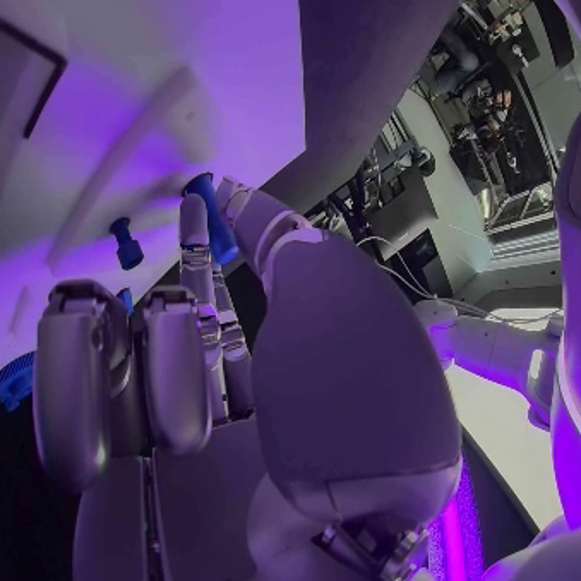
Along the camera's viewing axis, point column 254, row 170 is 0.179m out.
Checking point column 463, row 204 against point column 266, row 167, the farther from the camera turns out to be point column 463, row 204.
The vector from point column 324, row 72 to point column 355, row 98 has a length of 0.081m.
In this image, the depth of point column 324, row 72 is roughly 0.125m.
